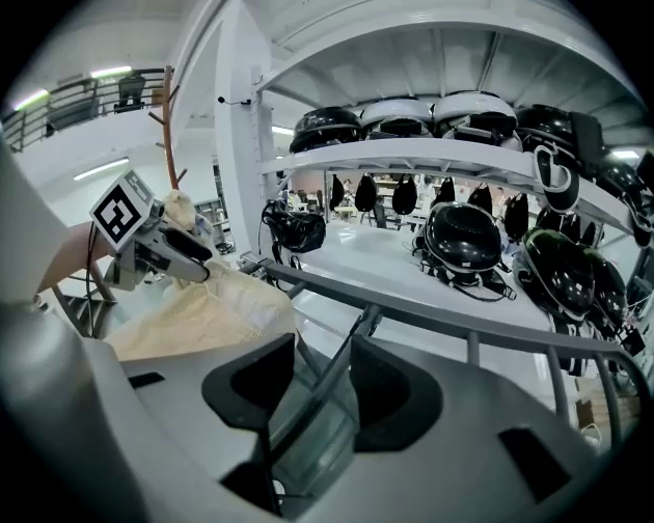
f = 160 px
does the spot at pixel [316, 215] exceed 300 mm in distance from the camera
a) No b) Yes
b) Yes
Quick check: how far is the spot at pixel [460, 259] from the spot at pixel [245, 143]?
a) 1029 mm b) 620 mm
a) 1029 mm
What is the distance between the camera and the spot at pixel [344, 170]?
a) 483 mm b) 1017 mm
b) 1017 mm
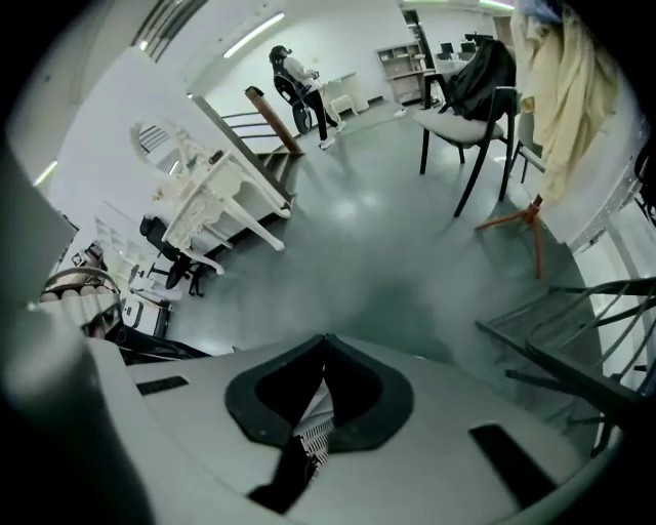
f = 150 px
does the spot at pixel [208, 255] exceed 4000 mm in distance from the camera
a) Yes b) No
b) No
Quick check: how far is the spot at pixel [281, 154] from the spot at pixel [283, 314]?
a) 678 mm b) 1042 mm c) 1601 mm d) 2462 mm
d) 2462 mm
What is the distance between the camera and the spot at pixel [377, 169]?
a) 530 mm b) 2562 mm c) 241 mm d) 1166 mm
d) 1166 mm
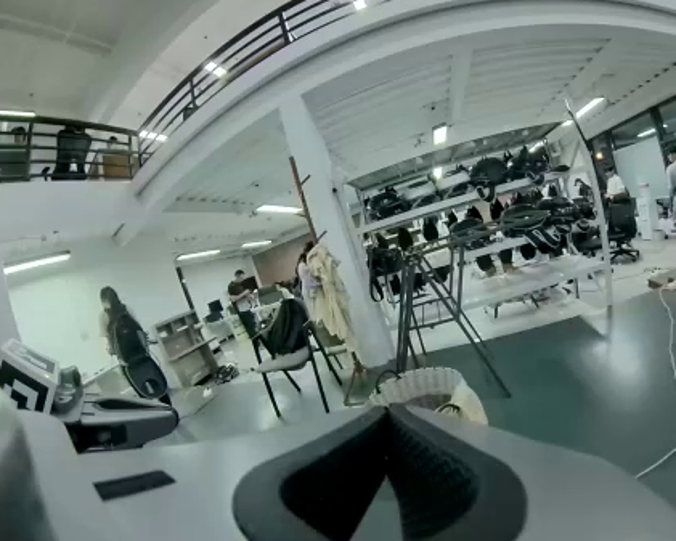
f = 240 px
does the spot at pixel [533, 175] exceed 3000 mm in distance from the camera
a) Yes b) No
b) No
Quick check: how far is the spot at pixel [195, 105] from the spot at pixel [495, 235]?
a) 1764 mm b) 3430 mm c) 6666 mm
b) 3430 mm
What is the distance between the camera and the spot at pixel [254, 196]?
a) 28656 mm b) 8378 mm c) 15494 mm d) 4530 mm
d) 4530 mm
